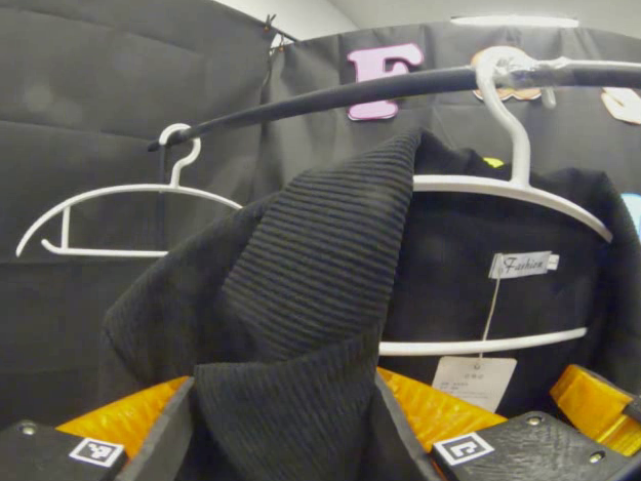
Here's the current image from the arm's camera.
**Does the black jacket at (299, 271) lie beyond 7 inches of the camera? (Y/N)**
N

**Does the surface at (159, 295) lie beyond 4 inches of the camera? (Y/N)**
Y

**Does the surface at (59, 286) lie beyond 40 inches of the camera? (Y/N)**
N

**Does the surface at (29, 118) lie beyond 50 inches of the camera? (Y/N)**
N

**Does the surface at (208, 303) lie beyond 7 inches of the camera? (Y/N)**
N

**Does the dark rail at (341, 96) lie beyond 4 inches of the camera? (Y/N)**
Y

